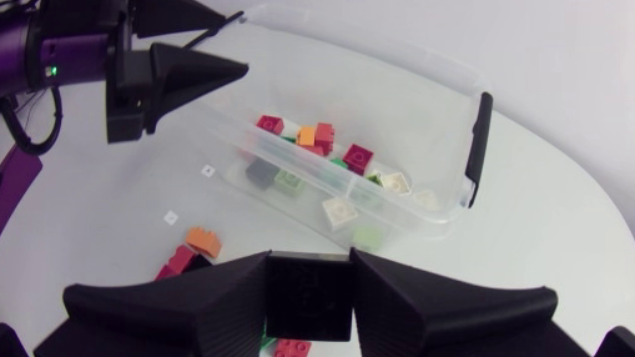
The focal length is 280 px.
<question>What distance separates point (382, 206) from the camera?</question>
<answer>6in</answer>
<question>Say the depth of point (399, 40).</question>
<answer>10in</answer>
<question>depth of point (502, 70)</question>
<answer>16in</answer>
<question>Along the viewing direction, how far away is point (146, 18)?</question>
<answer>6in</answer>
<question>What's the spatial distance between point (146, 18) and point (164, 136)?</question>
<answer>11in</answer>
